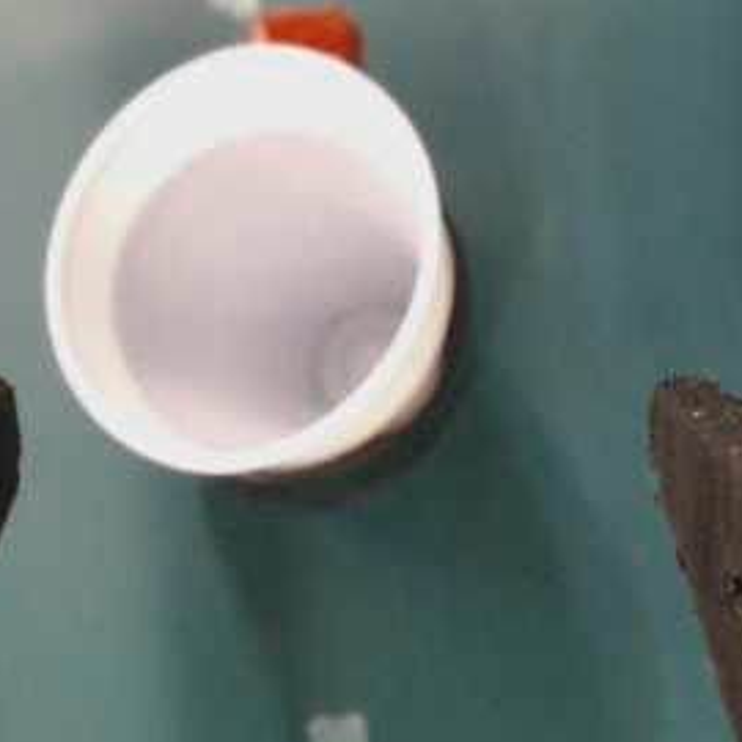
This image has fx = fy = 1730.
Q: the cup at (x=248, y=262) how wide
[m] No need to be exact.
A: 0.08 m.
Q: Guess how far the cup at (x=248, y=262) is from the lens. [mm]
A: 365 mm.
